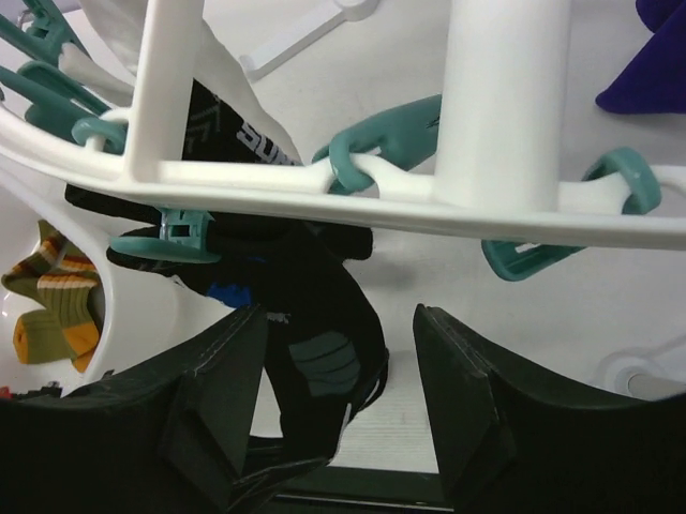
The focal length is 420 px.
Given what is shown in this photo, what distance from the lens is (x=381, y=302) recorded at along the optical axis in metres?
0.507

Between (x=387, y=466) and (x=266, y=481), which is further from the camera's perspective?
(x=387, y=466)

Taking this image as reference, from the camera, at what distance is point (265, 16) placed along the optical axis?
0.606 m

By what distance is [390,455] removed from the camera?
0.480 meters

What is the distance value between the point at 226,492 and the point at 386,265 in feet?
1.384

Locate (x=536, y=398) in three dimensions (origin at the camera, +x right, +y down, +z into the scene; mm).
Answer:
(30, 22, 65)

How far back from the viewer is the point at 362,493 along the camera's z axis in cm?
48.3

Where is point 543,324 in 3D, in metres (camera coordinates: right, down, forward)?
(0.221, 0.076, 0.457)

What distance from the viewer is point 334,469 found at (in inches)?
19.50

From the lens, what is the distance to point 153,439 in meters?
0.063

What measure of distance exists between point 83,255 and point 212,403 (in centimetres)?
65.6

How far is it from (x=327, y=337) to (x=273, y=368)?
0.133 ft

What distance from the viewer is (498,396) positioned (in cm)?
7.3

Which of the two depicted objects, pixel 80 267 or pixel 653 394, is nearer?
pixel 653 394

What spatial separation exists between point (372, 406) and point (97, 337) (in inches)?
15.34

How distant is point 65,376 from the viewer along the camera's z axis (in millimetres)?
611

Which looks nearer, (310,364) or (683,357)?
(310,364)
